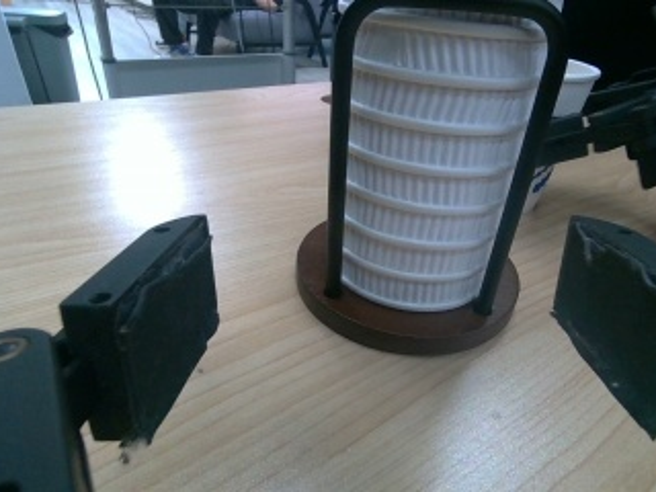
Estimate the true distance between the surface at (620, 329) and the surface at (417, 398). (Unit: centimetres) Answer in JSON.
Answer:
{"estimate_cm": 9.2}
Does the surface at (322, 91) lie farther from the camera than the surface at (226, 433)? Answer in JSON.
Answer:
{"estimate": true}
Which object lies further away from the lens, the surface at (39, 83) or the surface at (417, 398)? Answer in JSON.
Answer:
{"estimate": "surface at (39, 83)"}
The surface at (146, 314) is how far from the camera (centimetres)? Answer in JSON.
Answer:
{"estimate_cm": 7.5}
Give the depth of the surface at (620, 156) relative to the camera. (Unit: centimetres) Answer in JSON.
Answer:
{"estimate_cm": 38.9}
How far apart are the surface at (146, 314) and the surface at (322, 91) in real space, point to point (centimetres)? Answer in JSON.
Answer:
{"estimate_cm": 50.3}
